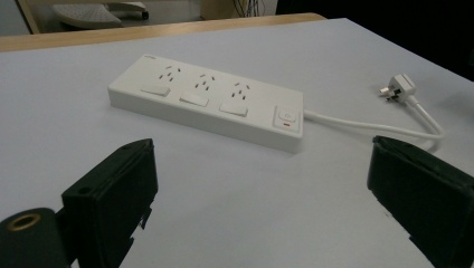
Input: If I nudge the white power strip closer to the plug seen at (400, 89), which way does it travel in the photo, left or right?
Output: Right.
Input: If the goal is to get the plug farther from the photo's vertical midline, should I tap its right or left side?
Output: Left.
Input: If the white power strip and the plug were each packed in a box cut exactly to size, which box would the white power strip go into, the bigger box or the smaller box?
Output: The bigger box.
